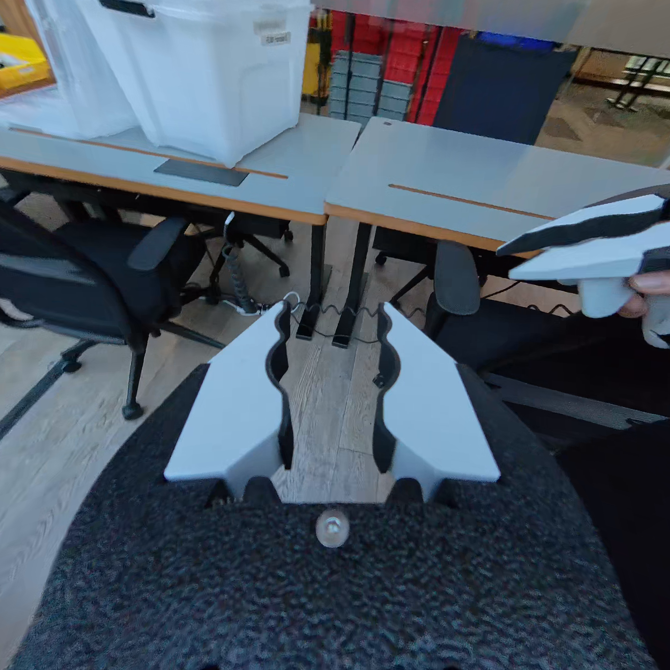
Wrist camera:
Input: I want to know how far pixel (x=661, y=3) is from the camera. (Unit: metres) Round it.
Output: 1.7 meters
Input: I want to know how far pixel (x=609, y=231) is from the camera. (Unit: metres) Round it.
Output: 0.2 meters
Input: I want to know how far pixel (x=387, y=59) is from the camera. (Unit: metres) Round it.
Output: 2.2 meters
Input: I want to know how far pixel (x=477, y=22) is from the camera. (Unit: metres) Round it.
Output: 1.9 meters
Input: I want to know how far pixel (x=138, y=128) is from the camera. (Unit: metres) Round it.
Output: 1.0 meters
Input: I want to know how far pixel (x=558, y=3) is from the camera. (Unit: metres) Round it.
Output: 1.8 meters
